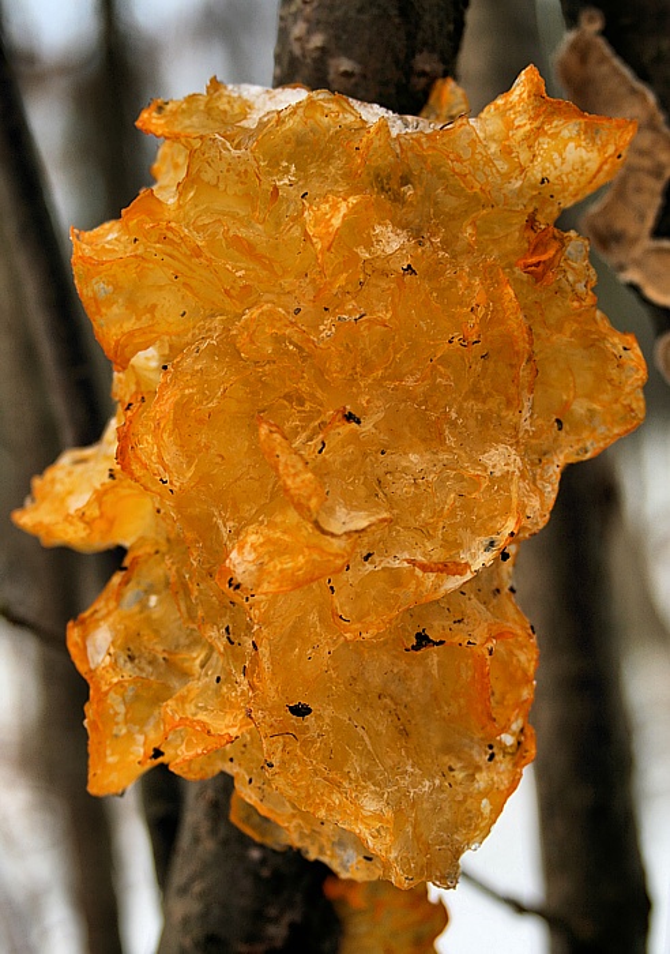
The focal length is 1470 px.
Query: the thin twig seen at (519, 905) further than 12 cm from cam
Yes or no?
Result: Yes
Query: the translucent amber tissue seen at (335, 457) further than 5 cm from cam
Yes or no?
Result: Yes
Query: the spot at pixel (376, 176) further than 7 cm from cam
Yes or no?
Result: Yes
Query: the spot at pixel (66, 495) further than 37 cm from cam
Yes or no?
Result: No
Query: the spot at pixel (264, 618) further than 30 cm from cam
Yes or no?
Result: No
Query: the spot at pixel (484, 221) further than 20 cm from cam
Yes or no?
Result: No
